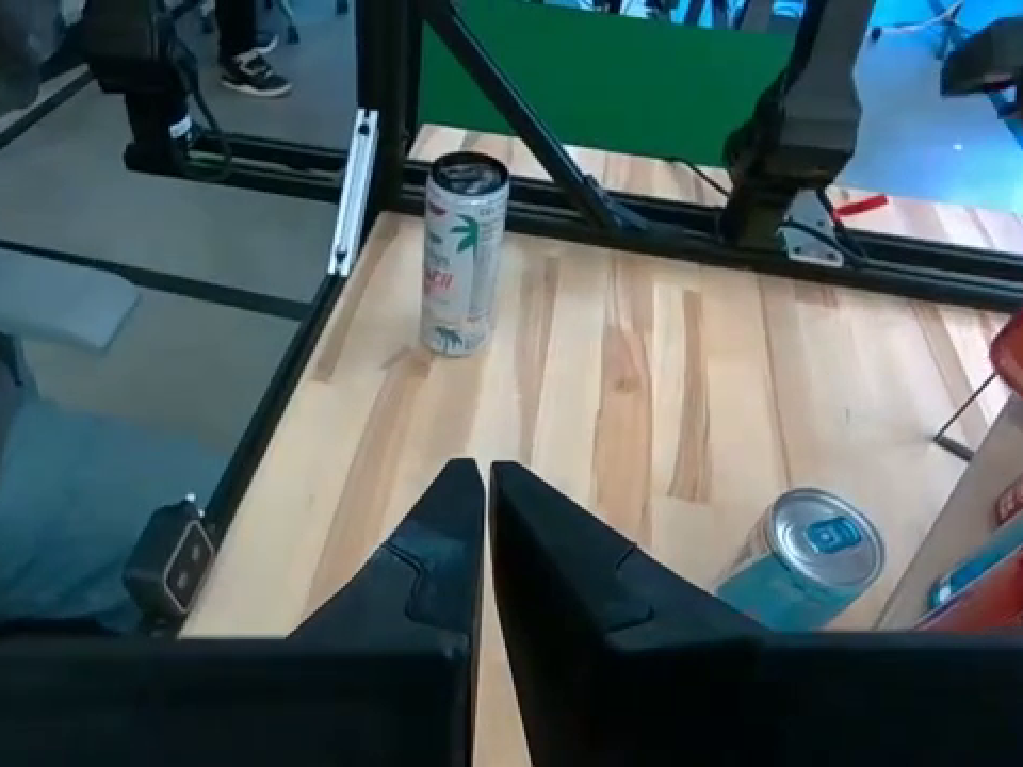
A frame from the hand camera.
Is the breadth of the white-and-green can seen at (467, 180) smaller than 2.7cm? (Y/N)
N.
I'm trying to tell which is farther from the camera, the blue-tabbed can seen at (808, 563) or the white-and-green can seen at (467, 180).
The white-and-green can.
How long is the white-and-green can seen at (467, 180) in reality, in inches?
6.3in.
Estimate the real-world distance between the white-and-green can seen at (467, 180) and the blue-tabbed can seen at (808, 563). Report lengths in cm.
30.7cm.
